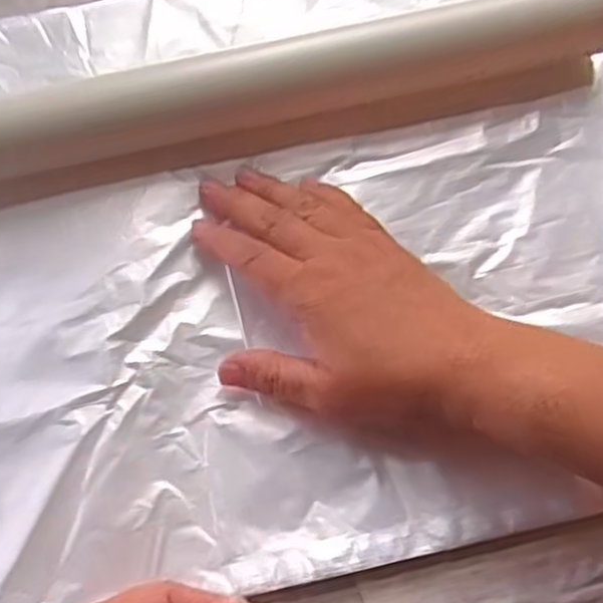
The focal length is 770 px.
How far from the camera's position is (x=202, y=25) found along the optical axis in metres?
0.407

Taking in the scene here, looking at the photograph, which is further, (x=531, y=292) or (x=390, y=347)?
(x=531, y=292)

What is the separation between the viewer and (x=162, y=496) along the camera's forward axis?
337 millimetres

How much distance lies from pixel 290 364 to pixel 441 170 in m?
0.133

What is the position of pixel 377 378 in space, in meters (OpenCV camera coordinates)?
(0.030, 0.032, 0.320)

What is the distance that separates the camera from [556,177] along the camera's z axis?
0.396m

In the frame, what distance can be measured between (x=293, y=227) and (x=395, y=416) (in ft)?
0.317

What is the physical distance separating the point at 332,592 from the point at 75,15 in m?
0.319

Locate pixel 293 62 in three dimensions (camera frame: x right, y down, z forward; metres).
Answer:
(-0.005, -0.123, 0.398)

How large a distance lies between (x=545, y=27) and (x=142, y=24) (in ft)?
0.668

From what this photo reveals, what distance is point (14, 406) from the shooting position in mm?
343

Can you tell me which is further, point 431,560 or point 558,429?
point 431,560

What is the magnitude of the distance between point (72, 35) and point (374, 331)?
0.756 feet

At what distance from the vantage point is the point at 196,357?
35.8 cm

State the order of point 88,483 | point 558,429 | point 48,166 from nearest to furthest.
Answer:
point 558,429 < point 88,483 < point 48,166

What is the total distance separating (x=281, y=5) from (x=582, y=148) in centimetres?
17.2

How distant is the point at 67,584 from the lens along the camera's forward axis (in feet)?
1.048

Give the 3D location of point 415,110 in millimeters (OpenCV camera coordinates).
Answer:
(59, -100, 410)

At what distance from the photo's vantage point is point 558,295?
0.380 metres

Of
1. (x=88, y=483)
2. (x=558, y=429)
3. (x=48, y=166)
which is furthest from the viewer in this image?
(x=48, y=166)

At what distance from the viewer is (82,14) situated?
0.402m

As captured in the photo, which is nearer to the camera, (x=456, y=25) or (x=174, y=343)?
(x=174, y=343)

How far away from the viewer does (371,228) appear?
363 millimetres
